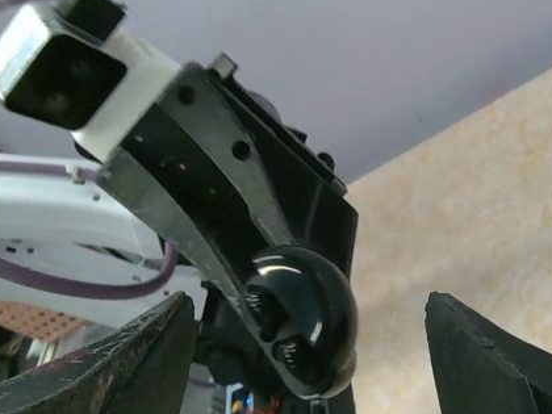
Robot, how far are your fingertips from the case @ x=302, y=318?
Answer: approx. 0.3 in
